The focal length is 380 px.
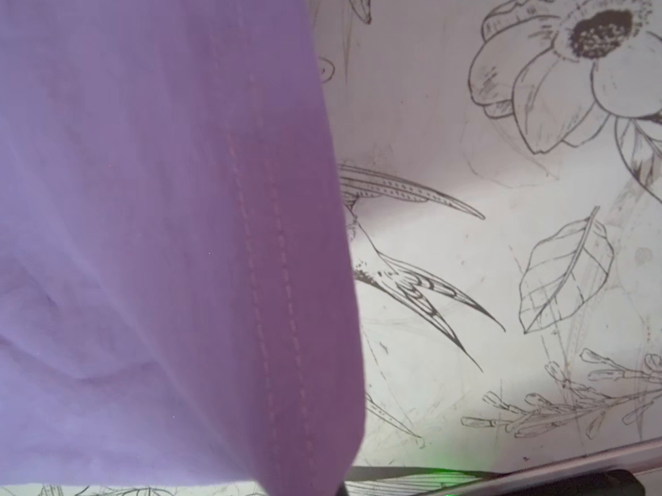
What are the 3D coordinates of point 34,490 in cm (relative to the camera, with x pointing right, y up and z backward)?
(-16.3, -12.4, -19.2)

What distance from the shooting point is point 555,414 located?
0.674 ft

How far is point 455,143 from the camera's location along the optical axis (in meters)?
0.164

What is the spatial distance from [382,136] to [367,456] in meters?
0.154

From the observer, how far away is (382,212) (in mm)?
168

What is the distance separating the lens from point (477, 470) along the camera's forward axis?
21.2 centimetres

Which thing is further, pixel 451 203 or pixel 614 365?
pixel 614 365

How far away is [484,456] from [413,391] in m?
0.060

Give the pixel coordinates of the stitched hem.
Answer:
[279, 296]

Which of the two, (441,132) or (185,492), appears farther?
(185,492)

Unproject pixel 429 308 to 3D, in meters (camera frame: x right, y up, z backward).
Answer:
(0.046, -0.027, -0.182)

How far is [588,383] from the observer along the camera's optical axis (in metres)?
0.202

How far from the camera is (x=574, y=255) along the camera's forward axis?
182mm

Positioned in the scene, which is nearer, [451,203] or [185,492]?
[451,203]

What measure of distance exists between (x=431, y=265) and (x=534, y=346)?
69 millimetres

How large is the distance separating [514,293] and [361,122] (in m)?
0.104

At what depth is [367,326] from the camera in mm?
182

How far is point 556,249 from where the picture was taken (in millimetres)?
180
